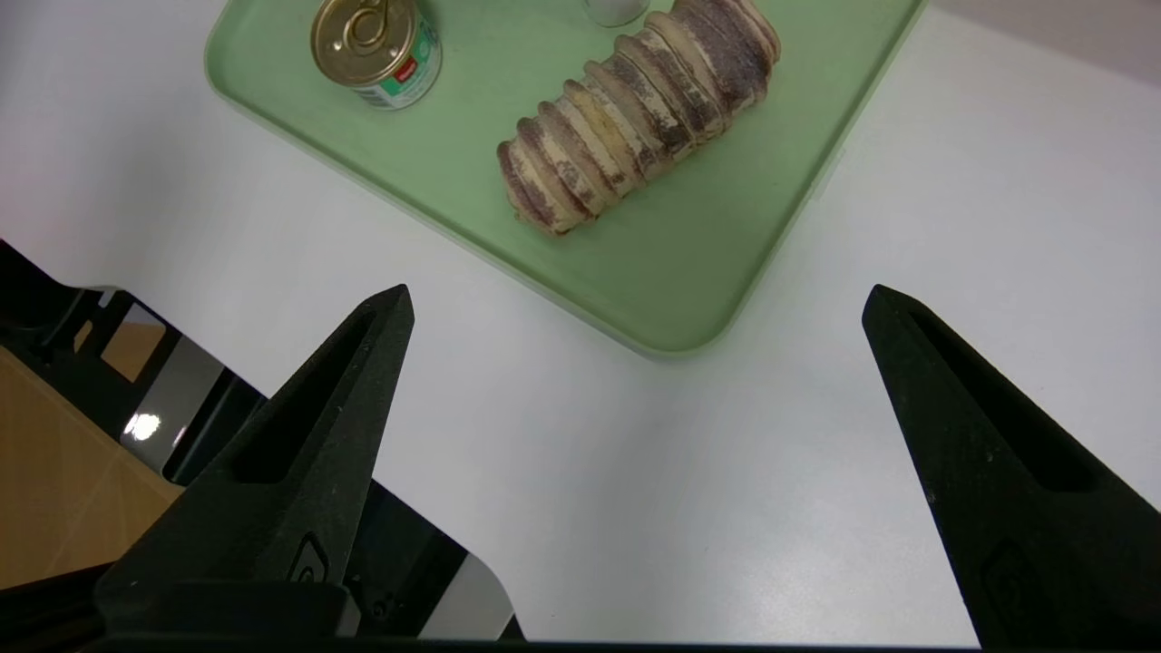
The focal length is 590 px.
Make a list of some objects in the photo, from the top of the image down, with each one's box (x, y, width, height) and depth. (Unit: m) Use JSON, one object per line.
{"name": "green tray", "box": [206, 0, 718, 354], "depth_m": 0.310}
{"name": "small tin can", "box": [311, 0, 131, 111], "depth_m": 0.321}

